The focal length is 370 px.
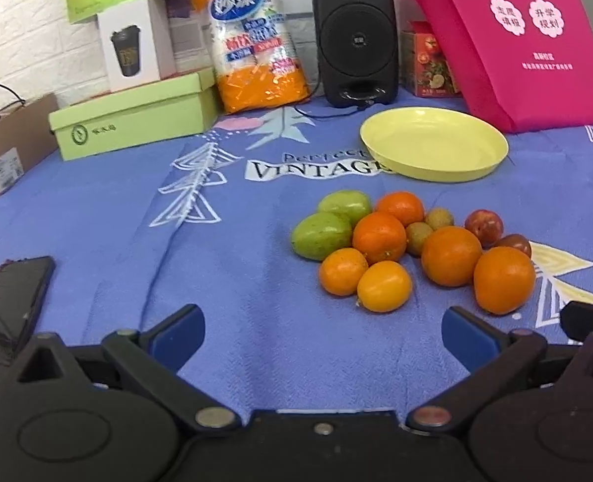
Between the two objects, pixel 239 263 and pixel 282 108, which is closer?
pixel 239 263

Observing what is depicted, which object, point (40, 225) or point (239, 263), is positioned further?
point (40, 225)

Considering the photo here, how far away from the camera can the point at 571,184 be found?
328mm

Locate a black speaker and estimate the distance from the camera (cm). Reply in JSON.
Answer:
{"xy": [355, 36], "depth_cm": 49.3}

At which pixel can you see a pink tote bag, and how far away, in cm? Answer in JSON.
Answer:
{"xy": [506, 21], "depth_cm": 42.5}

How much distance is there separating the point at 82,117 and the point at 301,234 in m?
0.456

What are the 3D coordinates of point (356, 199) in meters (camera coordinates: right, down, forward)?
(0.049, -0.035, 0.305)

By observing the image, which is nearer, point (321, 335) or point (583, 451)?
point (583, 451)

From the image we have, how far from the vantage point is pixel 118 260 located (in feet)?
1.006

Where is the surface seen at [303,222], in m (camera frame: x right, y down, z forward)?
(0.006, -0.014, 0.289)

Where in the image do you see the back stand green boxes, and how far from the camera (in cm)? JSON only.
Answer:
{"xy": [134, 118], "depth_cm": 51.5}

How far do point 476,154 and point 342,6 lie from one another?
0.298m

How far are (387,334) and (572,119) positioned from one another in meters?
0.498

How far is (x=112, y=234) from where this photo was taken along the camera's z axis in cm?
34.7

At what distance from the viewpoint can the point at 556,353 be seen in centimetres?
7.7

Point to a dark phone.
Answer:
(5, 318)

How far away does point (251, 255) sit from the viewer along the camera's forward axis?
0.297 metres

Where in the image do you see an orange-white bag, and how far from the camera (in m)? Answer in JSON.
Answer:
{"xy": [258, 36], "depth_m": 0.533}

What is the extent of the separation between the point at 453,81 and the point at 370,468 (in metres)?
0.625

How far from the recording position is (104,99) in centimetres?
49.5

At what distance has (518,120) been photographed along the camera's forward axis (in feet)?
1.382

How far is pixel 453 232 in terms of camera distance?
239mm

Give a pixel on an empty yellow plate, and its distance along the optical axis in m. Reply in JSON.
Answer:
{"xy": [432, 143], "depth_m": 0.433}
